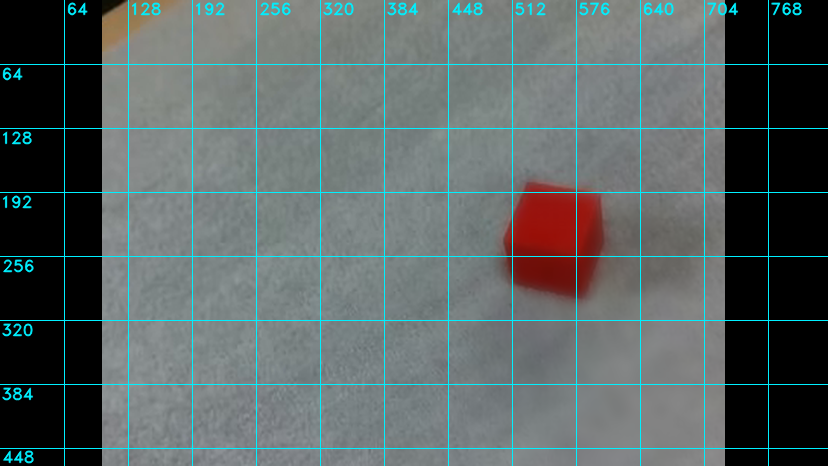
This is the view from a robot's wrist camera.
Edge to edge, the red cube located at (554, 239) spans 5 cm.
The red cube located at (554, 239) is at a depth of 44 cm.
